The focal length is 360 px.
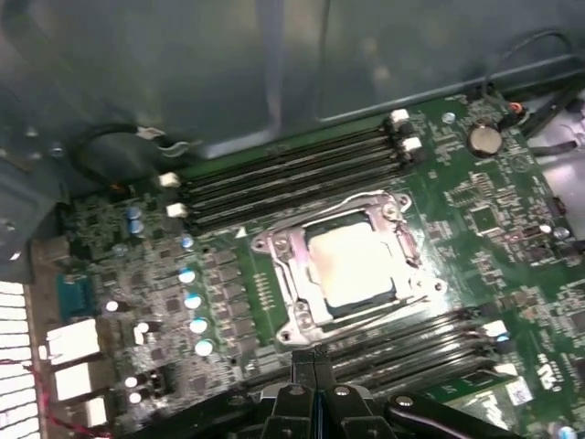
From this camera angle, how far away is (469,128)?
240mm

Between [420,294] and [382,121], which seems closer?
[420,294]

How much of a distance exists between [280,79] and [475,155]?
14.0cm

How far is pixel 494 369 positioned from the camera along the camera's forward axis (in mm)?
188

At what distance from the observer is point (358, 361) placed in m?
0.201

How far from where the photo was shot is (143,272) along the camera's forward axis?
0.708 feet

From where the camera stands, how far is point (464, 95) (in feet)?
0.821

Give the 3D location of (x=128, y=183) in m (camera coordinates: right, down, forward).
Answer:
(-0.103, -0.025, 0.230)

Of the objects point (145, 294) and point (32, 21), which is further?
point (145, 294)

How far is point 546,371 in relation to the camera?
0.203 meters

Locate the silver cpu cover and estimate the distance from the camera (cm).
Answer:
(276, 250), 21.5 cm

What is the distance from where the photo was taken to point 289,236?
0.711 ft

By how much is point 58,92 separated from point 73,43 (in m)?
0.027

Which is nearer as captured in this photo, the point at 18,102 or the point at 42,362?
the point at 18,102

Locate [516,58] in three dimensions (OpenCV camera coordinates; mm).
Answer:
(147, -107, 233)

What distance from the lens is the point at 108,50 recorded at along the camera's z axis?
14.0 centimetres

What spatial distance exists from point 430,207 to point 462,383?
10.2cm

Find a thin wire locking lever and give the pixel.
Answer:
(340, 205)

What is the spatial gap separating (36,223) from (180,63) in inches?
4.03
